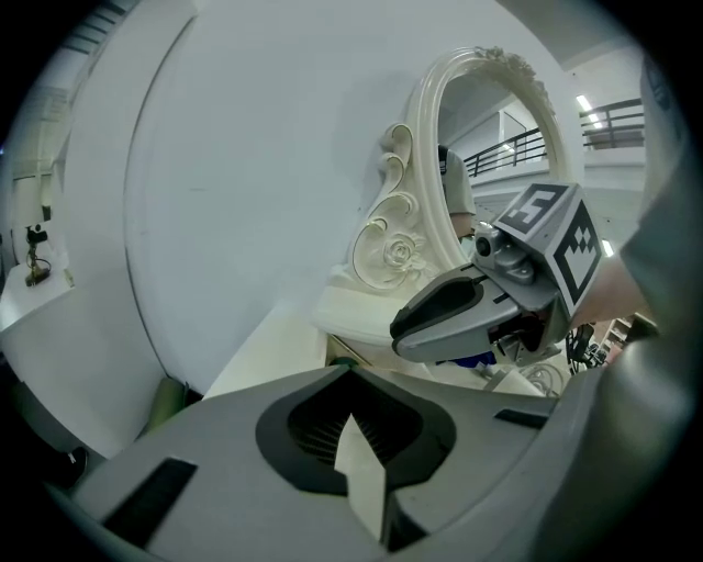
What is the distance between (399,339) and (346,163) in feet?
1.045

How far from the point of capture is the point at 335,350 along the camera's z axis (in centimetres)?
23.3

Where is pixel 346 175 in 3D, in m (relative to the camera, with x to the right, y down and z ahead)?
(-0.007, -0.204, 0.290)

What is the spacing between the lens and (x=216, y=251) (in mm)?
342

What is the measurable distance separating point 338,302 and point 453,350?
207mm

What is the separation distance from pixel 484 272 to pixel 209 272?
54.5 cm

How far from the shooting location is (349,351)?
22.8cm

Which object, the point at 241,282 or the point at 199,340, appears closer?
the point at 241,282

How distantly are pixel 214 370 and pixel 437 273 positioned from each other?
805mm

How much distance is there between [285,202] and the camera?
30.8cm

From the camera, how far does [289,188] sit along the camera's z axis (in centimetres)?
29.9

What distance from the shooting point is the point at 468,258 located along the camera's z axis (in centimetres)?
29.8

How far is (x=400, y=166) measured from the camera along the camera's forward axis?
0.812 ft

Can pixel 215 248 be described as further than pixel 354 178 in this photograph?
Yes

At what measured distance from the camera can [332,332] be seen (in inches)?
8.51

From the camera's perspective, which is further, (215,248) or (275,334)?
(215,248)

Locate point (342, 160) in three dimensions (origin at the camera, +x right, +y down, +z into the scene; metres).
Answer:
(-0.015, -0.231, 0.281)

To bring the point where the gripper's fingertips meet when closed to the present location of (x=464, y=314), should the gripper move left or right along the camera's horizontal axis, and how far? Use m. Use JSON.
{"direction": "right", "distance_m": 0.077}

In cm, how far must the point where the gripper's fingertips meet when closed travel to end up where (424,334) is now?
5.2

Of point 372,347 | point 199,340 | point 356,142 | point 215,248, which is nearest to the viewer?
point 372,347

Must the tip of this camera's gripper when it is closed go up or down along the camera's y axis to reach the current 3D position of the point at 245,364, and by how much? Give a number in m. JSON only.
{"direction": "down", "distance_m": 0.077}

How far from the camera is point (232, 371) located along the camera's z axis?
0.638ft

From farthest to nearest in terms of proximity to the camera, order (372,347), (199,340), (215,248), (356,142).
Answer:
(199,340), (215,248), (356,142), (372,347)

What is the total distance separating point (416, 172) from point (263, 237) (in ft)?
1.082

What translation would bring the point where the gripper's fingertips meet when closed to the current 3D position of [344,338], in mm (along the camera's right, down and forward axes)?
(-16, 30, 117)

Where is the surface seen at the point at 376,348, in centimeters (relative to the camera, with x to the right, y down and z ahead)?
(3.8, 9.9, 22.7)

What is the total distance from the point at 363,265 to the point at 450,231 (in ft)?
0.589
